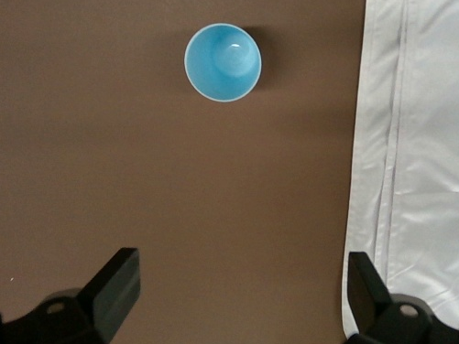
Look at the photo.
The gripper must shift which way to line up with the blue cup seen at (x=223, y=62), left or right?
left
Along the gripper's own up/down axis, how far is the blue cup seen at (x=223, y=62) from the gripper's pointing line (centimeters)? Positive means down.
-12.5
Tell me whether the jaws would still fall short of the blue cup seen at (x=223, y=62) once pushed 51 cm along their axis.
No.
